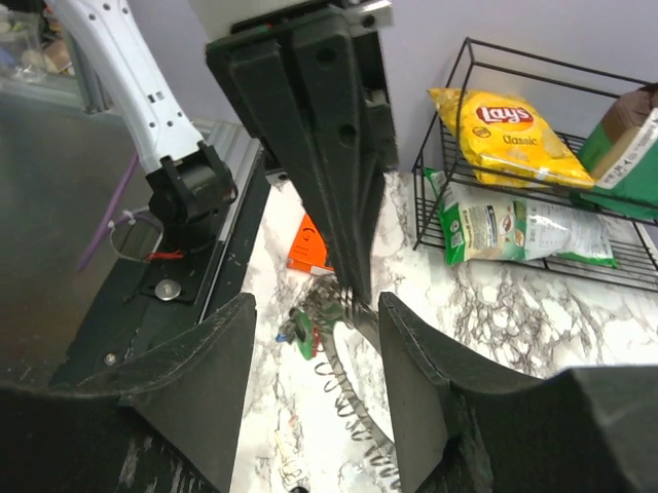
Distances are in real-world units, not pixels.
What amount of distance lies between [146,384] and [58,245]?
555 millimetres

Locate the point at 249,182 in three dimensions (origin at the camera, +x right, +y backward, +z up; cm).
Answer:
(-13.6, -66.5, 10.9)

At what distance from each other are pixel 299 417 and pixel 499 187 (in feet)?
1.240

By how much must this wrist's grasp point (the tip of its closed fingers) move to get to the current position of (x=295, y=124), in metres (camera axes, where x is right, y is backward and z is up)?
(-0.009, -0.023, 0.073)

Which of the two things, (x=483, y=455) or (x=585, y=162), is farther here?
(x=585, y=162)

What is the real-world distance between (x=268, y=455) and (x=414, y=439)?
0.369 meters

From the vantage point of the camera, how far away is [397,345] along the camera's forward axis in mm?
107

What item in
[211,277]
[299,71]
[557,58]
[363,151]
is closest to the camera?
[299,71]

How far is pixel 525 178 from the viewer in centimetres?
50.5

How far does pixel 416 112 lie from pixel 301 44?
1.886ft

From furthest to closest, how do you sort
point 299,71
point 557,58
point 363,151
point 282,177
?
point 557,58, point 282,177, point 363,151, point 299,71

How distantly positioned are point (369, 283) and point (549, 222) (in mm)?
471

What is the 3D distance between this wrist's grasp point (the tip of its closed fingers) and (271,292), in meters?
0.392

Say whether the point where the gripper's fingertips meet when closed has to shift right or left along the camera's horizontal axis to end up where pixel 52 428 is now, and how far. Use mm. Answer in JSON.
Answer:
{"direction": "left", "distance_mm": 26}

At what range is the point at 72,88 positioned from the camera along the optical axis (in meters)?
0.741

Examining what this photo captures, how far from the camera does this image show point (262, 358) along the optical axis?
1.543ft

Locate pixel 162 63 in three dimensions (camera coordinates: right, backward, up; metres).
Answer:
(-0.285, -0.677, 0.314)

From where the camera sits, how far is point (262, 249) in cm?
57.6

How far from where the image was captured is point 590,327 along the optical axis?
586 millimetres

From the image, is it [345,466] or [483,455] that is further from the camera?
[345,466]

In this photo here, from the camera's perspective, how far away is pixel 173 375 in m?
0.076

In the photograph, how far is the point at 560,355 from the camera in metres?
0.544

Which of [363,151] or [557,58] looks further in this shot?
[557,58]

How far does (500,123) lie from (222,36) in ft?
1.610

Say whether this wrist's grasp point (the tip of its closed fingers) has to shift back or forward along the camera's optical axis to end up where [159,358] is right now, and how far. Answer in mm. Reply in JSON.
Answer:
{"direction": "back", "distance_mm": 63}

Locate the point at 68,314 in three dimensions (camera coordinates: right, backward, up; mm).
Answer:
(-304, -461, -76)

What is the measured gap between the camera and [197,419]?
0.085m
